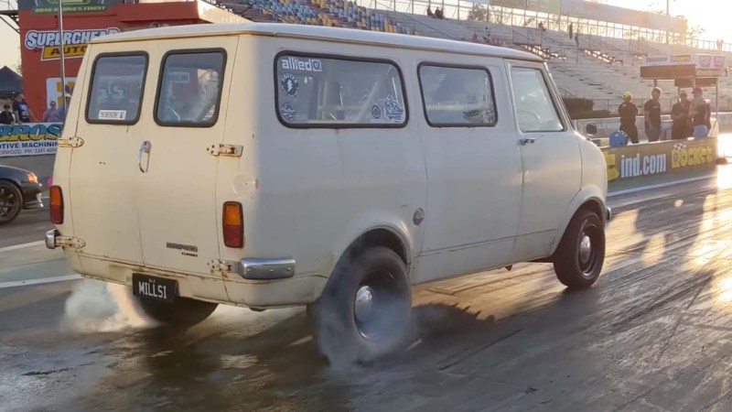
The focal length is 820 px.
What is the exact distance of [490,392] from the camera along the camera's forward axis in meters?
4.91

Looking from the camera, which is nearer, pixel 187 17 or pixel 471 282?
pixel 471 282

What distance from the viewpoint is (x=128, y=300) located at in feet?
21.1

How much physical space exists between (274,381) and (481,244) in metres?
2.01

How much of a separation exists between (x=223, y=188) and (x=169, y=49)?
1.10 m

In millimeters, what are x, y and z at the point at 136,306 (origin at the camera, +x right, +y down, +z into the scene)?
(-1776, 776, 6336)

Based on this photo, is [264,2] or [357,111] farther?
[264,2]

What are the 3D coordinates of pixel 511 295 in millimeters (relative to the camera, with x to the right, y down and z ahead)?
(1335, 816, 7480)

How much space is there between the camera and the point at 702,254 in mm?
9086

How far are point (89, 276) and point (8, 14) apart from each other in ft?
86.7

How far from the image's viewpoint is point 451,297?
7.39 metres

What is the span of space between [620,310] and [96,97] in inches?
175

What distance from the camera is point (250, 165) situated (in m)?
4.67

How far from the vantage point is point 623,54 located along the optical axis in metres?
65.0

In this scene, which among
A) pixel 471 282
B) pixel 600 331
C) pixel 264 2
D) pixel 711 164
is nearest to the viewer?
pixel 600 331

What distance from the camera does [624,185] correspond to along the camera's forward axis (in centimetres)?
1634

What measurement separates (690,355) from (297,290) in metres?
2.74

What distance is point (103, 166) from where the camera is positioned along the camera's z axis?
5.32 metres

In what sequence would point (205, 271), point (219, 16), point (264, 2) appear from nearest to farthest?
1. point (205, 271)
2. point (219, 16)
3. point (264, 2)

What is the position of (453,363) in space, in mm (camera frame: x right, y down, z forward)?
(584, 1055, 5465)

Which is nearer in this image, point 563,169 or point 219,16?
point 563,169

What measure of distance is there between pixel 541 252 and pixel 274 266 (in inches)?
120

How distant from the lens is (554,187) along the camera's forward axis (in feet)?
22.6
